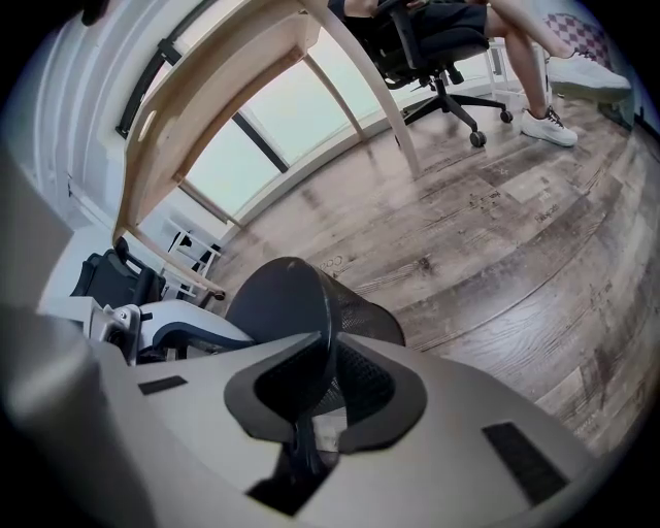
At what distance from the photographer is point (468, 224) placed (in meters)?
0.329

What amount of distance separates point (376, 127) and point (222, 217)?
1674 millimetres

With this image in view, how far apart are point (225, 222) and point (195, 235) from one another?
0.354m

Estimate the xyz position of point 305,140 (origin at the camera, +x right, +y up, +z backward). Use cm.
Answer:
(-22.6, 104.0, -116.0)

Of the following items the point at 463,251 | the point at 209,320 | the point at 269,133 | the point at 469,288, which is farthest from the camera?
the point at 269,133

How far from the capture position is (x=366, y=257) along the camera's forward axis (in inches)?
18.01

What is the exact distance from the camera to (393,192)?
534 millimetres

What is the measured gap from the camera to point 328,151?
97.7cm

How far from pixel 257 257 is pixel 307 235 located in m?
0.376

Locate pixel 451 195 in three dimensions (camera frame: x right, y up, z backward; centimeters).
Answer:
(37.2, 20.0, -39.5)

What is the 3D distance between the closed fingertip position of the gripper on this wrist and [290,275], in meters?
0.069

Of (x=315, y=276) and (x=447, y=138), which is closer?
(x=315, y=276)

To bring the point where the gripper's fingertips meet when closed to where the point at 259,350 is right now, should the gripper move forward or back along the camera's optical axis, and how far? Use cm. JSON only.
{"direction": "back", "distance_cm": 3.2}

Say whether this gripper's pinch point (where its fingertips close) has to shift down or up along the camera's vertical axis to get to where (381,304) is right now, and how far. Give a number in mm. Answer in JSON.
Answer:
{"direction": "down", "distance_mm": 57}

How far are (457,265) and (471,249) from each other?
0.059 metres

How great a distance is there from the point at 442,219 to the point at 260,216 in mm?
1254

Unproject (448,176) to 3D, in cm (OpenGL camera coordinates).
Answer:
(40.7, 28.9, -43.2)

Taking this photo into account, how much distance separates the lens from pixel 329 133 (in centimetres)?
114.0

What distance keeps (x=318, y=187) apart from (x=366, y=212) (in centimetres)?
47.6

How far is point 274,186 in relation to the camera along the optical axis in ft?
3.862

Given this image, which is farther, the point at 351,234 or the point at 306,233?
the point at 306,233

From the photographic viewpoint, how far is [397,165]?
605 millimetres

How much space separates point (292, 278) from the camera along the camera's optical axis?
0.495 feet

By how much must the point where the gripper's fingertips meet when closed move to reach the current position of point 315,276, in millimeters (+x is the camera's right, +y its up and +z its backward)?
(-8, 37, -37)

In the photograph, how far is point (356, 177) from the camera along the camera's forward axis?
721 mm

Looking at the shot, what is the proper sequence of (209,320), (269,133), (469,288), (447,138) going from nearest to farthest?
1. (209,320)
2. (469,288)
3. (447,138)
4. (269,133)

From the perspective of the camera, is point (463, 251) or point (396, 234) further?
point (396, 234)
